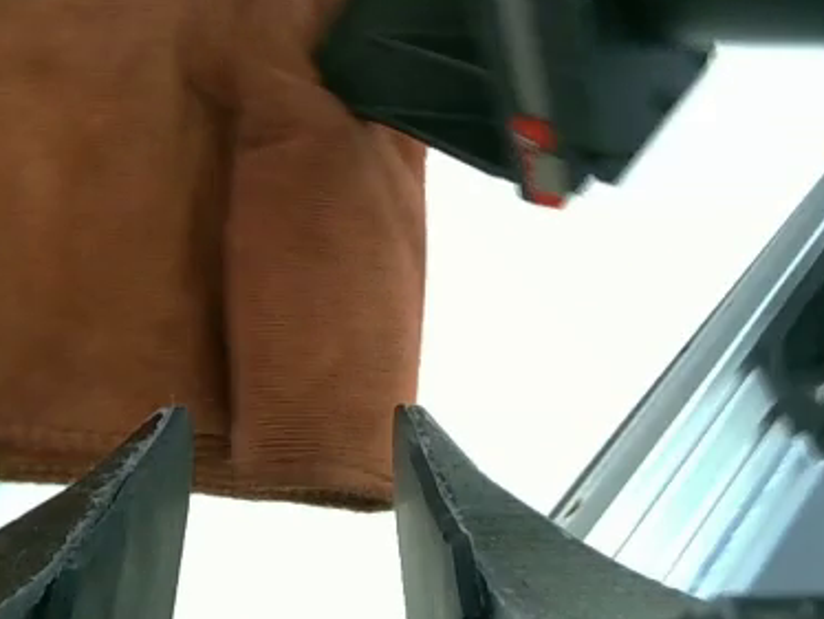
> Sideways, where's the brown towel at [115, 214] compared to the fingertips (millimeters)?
left by 47
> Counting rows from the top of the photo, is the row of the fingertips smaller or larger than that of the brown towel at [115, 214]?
Larger
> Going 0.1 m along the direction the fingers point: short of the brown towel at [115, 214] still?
Nope
